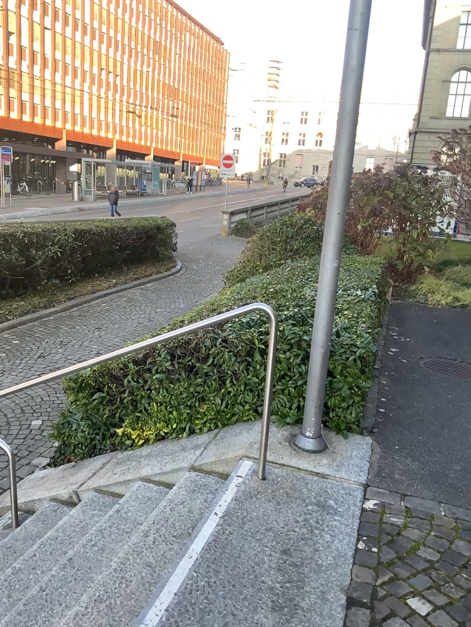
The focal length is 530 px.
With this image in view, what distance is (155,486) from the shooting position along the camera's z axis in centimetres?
319

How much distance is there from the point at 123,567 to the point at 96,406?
201 centimetres

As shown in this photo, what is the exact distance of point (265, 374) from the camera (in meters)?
2.67

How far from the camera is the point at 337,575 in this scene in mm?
2196

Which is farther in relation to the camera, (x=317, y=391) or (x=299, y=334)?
(x=299, y=334)

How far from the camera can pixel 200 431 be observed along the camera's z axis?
3.82 metres

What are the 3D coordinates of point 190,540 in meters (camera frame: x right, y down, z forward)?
(-0.21, 1.06, 2.47)

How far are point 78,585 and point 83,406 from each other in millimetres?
1977

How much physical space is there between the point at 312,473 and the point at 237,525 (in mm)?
663

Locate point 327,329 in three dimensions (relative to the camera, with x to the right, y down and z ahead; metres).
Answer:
(0.55, 0.10, 3.18)

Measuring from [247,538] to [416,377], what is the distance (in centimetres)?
292

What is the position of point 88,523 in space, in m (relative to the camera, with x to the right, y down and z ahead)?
(-0.84, 1.20, 3.02)

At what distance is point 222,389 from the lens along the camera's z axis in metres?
3.82

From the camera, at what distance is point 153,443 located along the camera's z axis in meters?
3.89

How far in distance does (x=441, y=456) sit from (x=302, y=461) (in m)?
0.89

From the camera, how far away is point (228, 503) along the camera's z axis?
8.62 ft

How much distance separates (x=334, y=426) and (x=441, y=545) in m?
1.15

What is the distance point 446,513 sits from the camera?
2653 mm

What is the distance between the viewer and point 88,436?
4.23 meters
